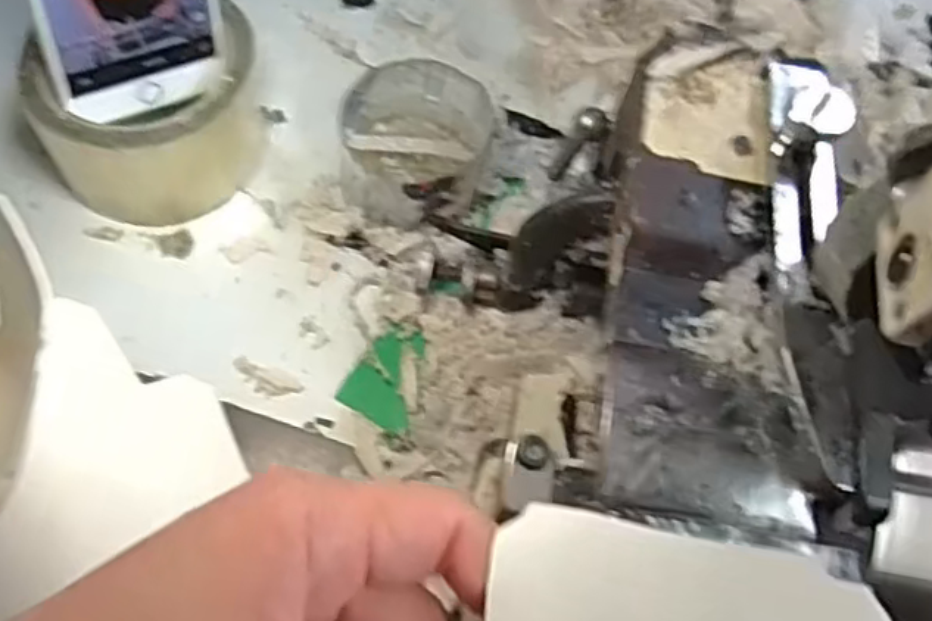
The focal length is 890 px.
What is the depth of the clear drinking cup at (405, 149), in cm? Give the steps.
Endpoints: (412, 59), (412, 226)
True size ≈ 8.0 cm
Size in pixels = 226 - 59 = 167 px
Depth = focal length · true size / size in pixels = 890 · 8.0 / 167 = 42.6 cm
